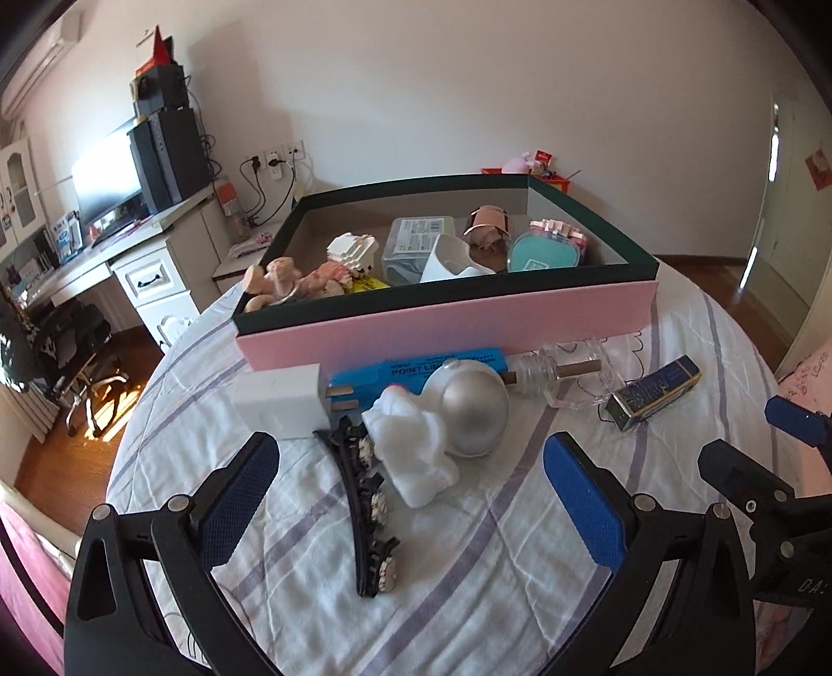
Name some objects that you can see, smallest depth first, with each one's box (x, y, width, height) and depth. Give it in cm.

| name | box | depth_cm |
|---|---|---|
| white plastic figurine | [362, 385, 97, 123] | 11.7 |
| silver ball | [439, 371, 70, 86] | 13.3 |
| white power adapter | [233, 364, 97, 76] | 14.7 |
| black hair clip | [316, 417, 84, 180] | 15.0 |
| clear plastic container | [508, 339, 115, 70] | 16.5 |
| pink cardboard box | [234, 175, 424, 201] | 17.3 |
| doll figurine | [242, 257, 60, 56] | 17.3 |
| clear plastic container | [381, 216, 75, 70] | 24.4 |

